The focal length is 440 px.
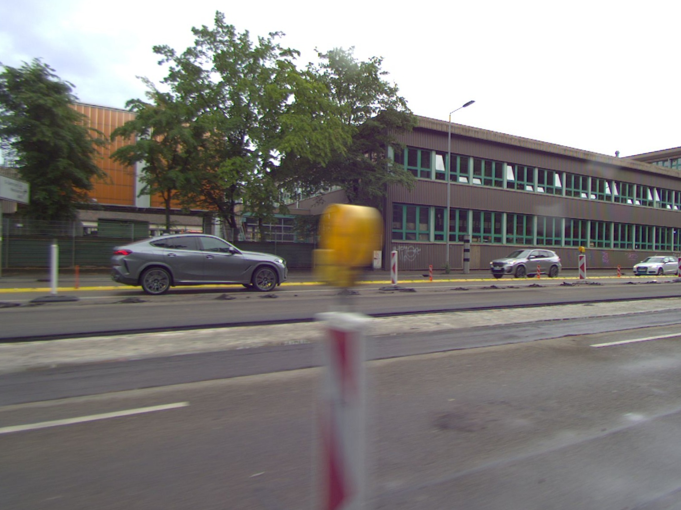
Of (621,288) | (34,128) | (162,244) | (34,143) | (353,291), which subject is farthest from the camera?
(34,143)

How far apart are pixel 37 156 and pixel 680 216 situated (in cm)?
5725

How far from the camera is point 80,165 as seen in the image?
76.7 ft

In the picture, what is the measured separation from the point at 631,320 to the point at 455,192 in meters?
25.1

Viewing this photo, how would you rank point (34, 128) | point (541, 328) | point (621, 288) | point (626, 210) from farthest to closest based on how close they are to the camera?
point (626, 210), point (34, 128), point (621, 288), point (541, 328)

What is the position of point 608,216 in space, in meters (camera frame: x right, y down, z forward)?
(25.81, -3.53, 40.42)

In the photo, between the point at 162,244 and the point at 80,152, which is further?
the point at 80,152

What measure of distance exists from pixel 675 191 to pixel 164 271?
5401cm

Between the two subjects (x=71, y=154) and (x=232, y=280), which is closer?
(x=232, y=280)

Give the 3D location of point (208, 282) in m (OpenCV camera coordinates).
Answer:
(-4.09, 0.82, 14.20)

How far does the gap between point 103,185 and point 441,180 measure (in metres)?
29.7

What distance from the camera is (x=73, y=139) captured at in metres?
22.5

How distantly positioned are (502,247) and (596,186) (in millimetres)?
13551

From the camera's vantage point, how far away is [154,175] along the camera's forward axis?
79.9ft

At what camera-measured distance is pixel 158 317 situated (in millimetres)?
7778

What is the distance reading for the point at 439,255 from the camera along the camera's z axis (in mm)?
31873

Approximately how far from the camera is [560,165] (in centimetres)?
3749

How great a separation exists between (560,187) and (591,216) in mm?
5074

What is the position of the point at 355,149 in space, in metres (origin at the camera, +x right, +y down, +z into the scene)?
(0.05, -0.33, 1.45)

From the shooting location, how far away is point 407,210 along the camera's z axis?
3416 cm

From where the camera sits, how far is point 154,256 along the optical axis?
40.7 ft

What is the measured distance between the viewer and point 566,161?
37855 millimetres

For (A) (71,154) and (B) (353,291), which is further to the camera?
(A) (71,154)
